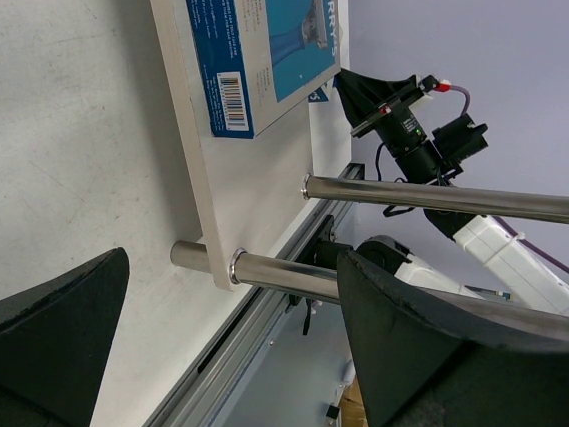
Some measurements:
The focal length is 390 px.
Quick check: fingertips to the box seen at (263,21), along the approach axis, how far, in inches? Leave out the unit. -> 7.0
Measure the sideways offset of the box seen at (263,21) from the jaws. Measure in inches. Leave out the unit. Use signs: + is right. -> 0.5
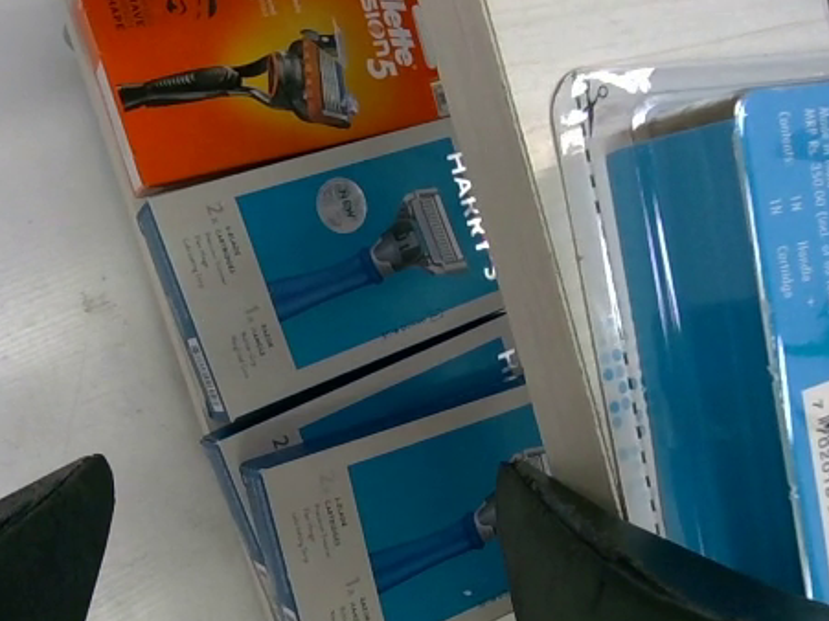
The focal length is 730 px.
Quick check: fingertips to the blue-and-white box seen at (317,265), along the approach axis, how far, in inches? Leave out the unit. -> 7.8
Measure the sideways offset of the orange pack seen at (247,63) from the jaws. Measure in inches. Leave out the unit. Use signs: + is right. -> -1.6
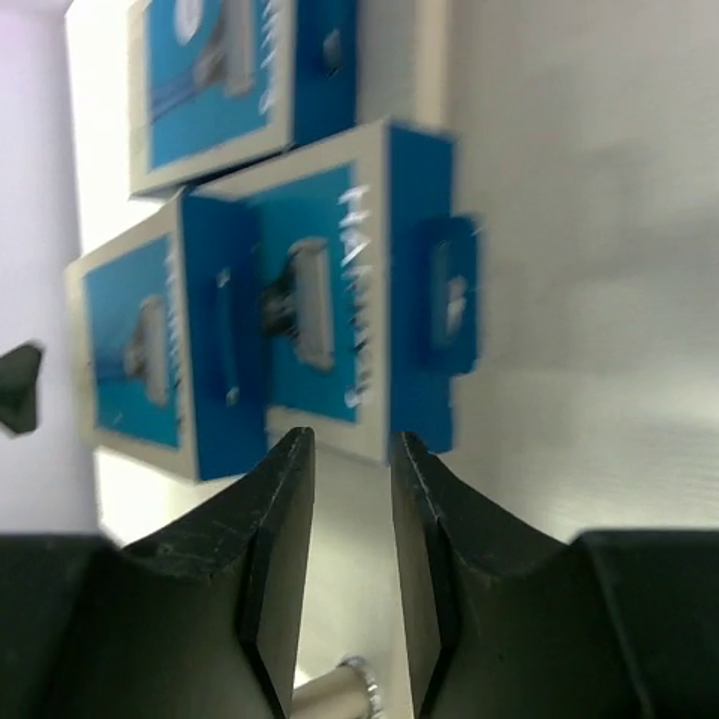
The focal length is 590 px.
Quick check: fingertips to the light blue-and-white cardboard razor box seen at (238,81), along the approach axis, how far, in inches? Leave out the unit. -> 6.5
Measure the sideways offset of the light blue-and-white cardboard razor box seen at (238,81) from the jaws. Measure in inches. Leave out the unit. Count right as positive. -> -1.8
